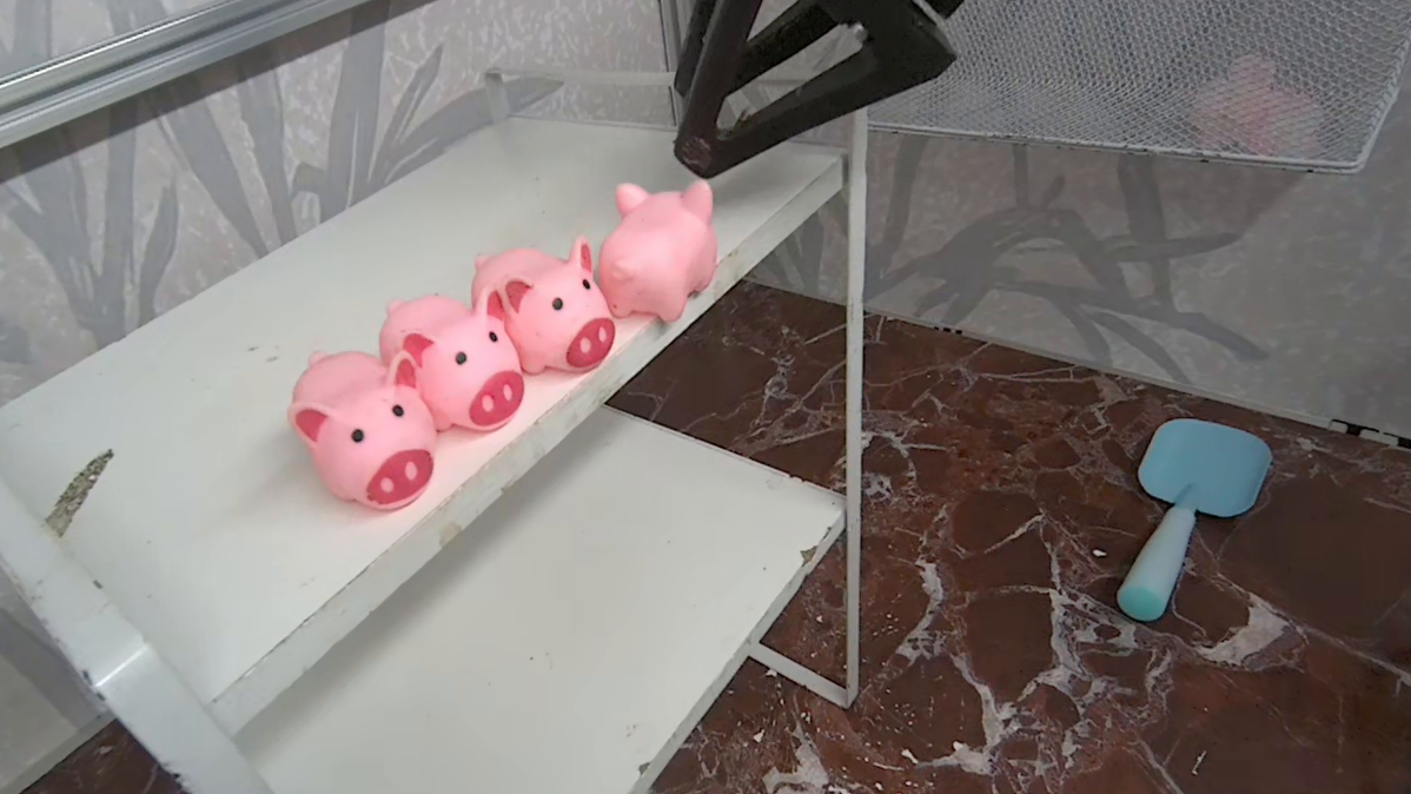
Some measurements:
The pink pig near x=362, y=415 would end up on which side, right or left, if the picture were turned through 360°?
left
Which side edge, right or left, could the pink pig reach with the shorter sideways trip?
left
